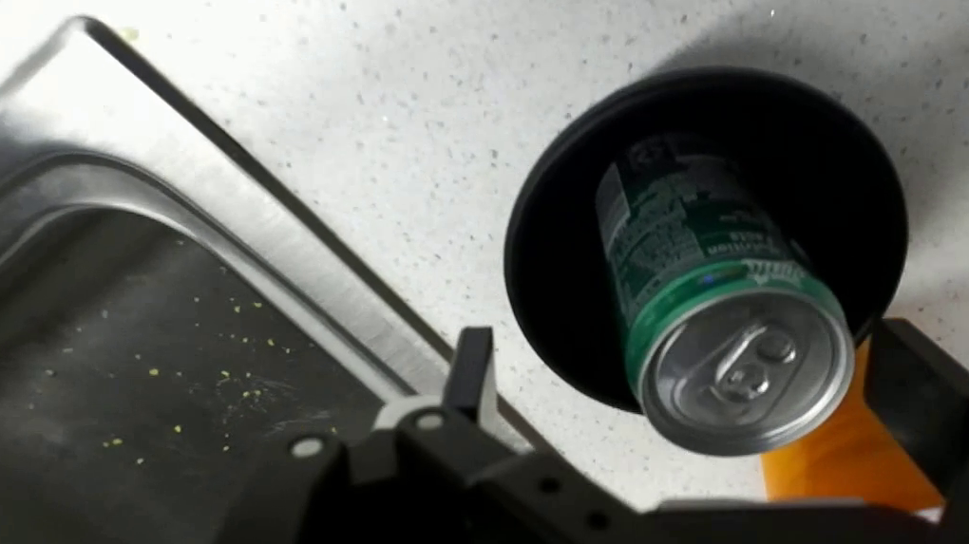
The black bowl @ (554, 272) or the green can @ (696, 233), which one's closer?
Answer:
the green can
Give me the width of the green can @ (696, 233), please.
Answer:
0.054 m
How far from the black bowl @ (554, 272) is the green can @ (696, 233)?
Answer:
0.074 m
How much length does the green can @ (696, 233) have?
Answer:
0.101 m
